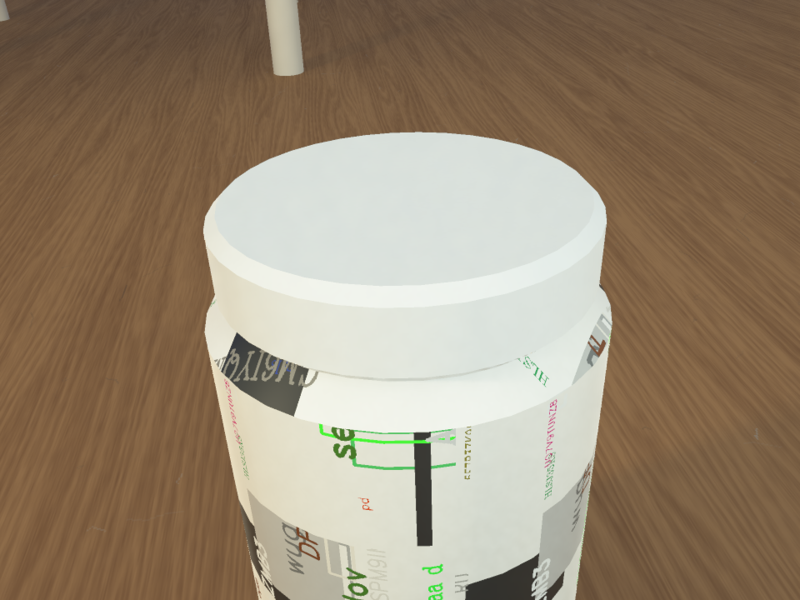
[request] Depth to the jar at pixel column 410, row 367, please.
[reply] 98 mm
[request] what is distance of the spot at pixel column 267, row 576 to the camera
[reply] 134 mm
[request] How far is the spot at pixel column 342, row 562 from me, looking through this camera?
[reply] 116 mm
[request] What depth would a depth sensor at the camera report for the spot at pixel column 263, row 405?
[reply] 106 mm
